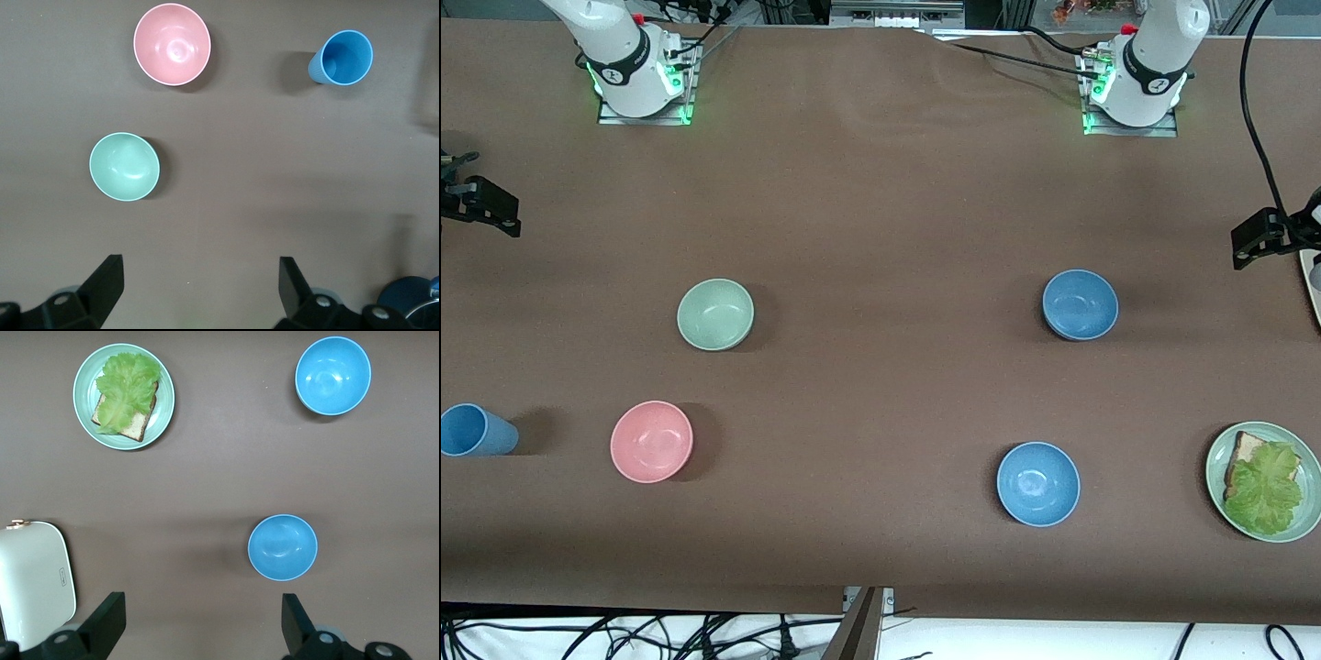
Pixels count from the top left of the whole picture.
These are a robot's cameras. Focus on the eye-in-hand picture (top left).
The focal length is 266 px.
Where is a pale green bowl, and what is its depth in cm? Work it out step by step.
Position in the image: (123, 167)
Edge pixels: (124, 132), (124, 201)
Span in the image = 201 - 132 = 69 px
Actual span ~ 13.5 cm
Depth = focal length * actual span / span in the image = 266 * 13.5 / 69 = 52.0 cm
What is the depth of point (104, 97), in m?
0.533
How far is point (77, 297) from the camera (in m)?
0.111
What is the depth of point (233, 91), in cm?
52.7
